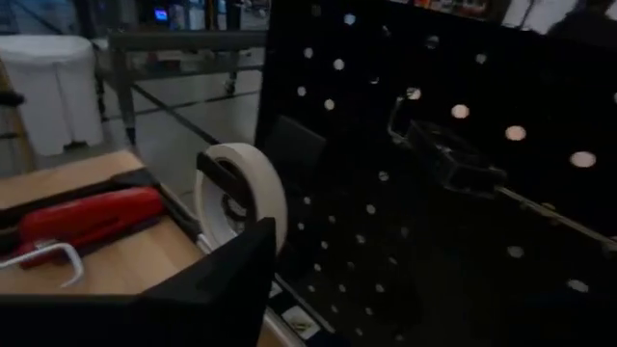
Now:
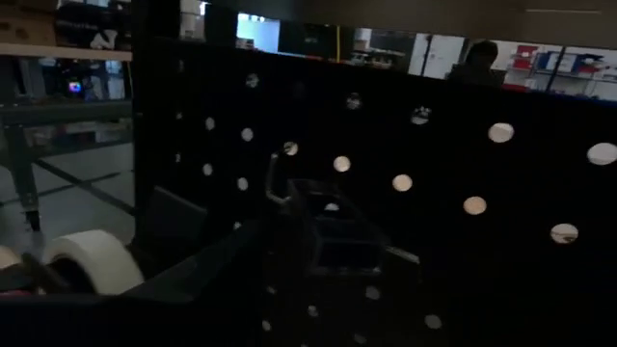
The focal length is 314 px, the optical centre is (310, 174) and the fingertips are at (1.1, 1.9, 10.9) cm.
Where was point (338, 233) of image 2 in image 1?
[467, 162]
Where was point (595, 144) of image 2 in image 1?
out of view
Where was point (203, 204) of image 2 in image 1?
[323, 134]
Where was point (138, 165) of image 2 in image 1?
[264, 95]
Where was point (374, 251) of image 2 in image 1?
[495, 179]
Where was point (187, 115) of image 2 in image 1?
[316, 54]
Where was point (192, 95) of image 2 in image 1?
[323, 38]
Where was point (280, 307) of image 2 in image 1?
[376, 225]
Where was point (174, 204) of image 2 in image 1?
[294, 131]
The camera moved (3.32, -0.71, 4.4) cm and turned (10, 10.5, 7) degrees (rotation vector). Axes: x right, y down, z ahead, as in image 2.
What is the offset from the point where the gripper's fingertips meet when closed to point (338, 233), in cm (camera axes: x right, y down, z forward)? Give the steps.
In image 1: (467, 162)
Lens distortion: small
Without the rotation = (467, 162) rotated by (-10, -10.5, -7) degrees = (402, 201)
Disparity in x = 402 - 338 = 64 px
Pixels from centre = 402 - 310 = 92 px
Depth = (focal length * move right - pixels from centre * move ahead) / disparity = (314 * 3.32 - 92 * 4.4) / 64 = (1042.48 - 404.8) / 64 = 637.68 / 64 = 10.0 cm
Right of the camera = (x - centre x) * depth / focal length = (338 - 310) * 10.0 / 314 = 0.9 cm
Down from the camera = (y - centre y) * depth / focal length = (233 - 174) * 10.0 / 314 = 1.9 cm
Offset = (right, down, depth) - fingertips = (0.9, 1.9, 10.0) - (1.1, 1.9, 10.9) = (-0.2, 0.0, -0.9) cm
Is that point where the fingertips would close? yes
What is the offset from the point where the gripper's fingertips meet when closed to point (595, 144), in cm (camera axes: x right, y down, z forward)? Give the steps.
In image 1: out of view, so can't triangulate
Estimated depth ~ 10.9 cm
Right of the camera = (x - centre x) * depth / focal length = (595 - 310) * 10.9 / 314 = 9.9 cm
Down from the camera = (y - centre y) * depth / focal length = (144 - 174) * 10.9 / 314 = -1.0 cm
Offset = (right, down, depth) - fingertips = (9.9, -1.0, 10.9) - (1.1, 1.9, 10.9) = (8.8, -2.9, 0.0) cm
Is that point where the fingertips would close? no
